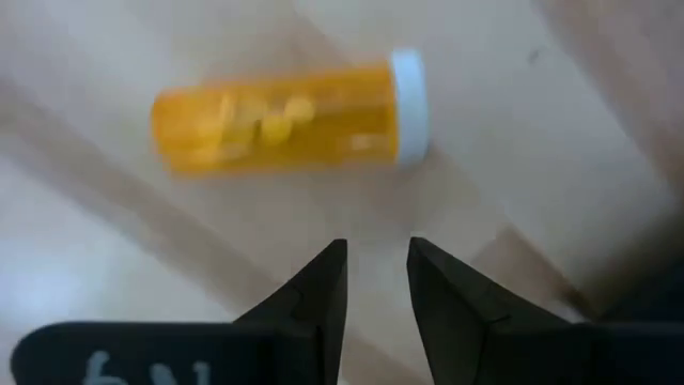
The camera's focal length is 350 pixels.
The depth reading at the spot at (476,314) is 0.06 m.
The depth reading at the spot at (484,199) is 0.11 m.
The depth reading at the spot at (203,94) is 0.09 m.
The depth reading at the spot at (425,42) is 0.09 m.
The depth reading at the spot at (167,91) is 0.09 m.
